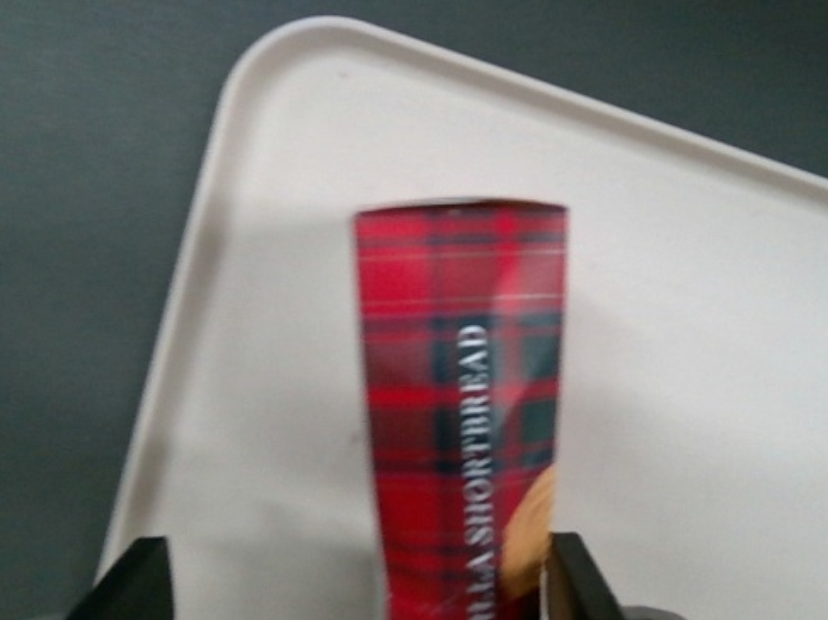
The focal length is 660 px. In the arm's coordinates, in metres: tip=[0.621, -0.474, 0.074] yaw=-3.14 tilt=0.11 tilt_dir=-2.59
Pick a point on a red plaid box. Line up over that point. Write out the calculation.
Red plaid box: pixel (464, 423)
Spot straight below the gripper: (349, 460)
Gap right in the image ≈ 0.021 m
Gap up in the image ≈ 0.038 m
Image right, in the arm's axes = (cos(yaw), sin(yaw)) = (cos(-3.14), sin(-3.14)) = (-1.000, -0.002)
Image up, in the arm's axes = (-sin(yaw), cos(yaw)) = (0.002, -1.000)
Move = gap right × image right + gap up × image up = 0.021 × (-1.000, -0.002) + 0.038 × (0.002, -1.000) = (-0.021, -0.038) m
Goal = tip + move = (0.621, -0.474) + (-0.021, -0.038) = (0.600, -0.512) m
Distance to move = √((-0.021)² + (-0.038)²) = 0.043 m
Lined up before the move (within 0.02 m)? 0.043 ≥ 0.02, so no
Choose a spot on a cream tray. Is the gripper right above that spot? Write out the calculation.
Cream tray: pixel (706, 338)
Spot straight below the gripper: (349, 460)
Gap right in the image ≈ 0.127 m
Gap up in the image ≈ 0.040 m
Image right, in the arm's axes = (cos(yaw), sin(yaw)) = (cos(-3.14), sin(-3.14)) = (-1.000, -0.002)
Image up, in the arm's axes = (-sin(yaw), cos(yaw)) = (0.002, -1.000)
Move = gap right × image right + gap up × image up = 0.127 × (-1.000, -0.002) + 0.040 × (0.002, -1.000) = (-0.127, -0.040) m
Goal = tip + move = (0.621, -0.474) + (-0.127, -0.040) = (0.494, -0.514) m
Distance to move = √((-0.127)² + (-0.040)²) = 0.133 m
Lined up (within 0.02 m)? 0.133 ≥ 0.02, so no
